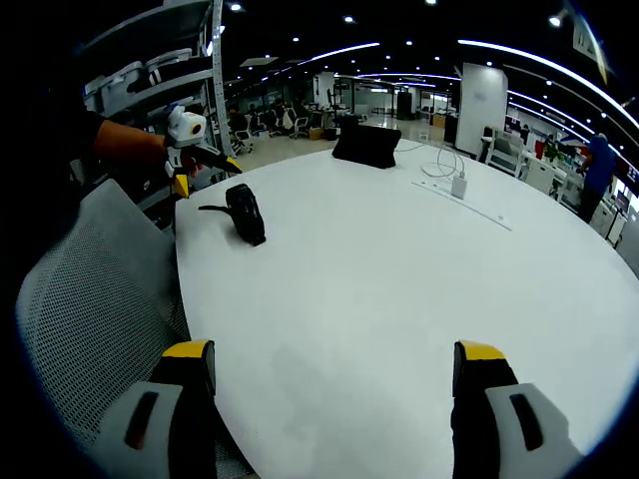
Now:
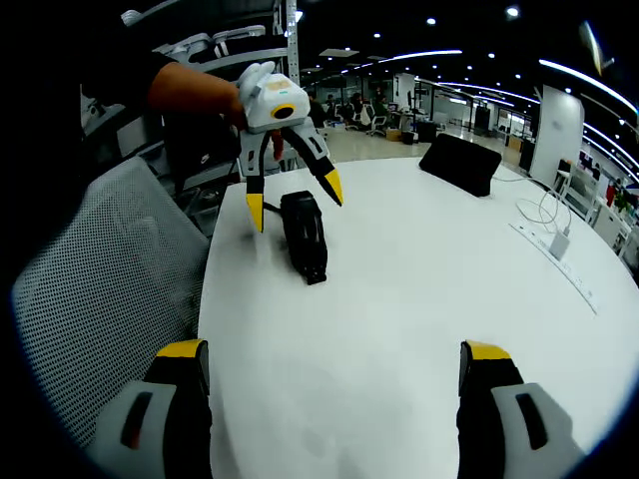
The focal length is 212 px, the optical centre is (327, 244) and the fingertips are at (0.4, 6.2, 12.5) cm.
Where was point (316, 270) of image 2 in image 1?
[258, 236]
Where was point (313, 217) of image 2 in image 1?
[249, 198]
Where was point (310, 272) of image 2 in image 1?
[254, 238]
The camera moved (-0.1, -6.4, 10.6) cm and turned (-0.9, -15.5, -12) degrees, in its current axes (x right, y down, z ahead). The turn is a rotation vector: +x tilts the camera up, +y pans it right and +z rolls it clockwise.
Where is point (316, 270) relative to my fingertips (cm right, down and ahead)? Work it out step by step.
Same point in image 1: (258, 236)
Lens distortion: small
Corrected for the turn = (258, 236) rotated by (0.9, 15.5, 12) degrees = (321, 225)
Shift in y = 225 - 270 = -45 px
Pixels from centre = 225 - 244 = -19 px
Depth = (focal length * move down - pixels from centre * move ahead) / shift = (212 * (-6.4) - (-19) * 10.6) / (-45) = (-1356.8 - (-201.4)) / (-45) = -1155.4 / (-45) = 25.7 cm
Right of the camera = (x - centre x) * depth / focal length = (316 - 327) * 25.7 / 212 = -1.3 cm
Down from the camera = (y - centre y) * depth / focal length = (270 - 244) * 25.7 / 212 = 3.2 cm
From the fingertips = (right, down, depth) - fingertips = (-1.3, 3.2, 25.7) - (0.4, 6.2, 12.5) = (-1.7, -3.0, 13.2) cm
Is that point where the fingertips would close? no
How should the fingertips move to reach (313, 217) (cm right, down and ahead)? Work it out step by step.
Same point in image 1: (249, 198)
Lens distortion: too large to triangulate
Depth by eye ~ 24.1 cm
Right of the camera = (x - centre x) * depth / focal length = (313 - 327) * 24.1 / 212 = -1.6 cm
Down from the camera = (y - centre y) * depth / focal length = (217 - 244) * 24.1 / 212 = -3.1 cm
From the fingertips = (right, down, depth) - fingertips = (-1.6, -3.1, 24.1) - (0.4, 6.2, 12.5) = (-2.0, -9.3, 11.6) cm
Is that point where the fingertips would close? no
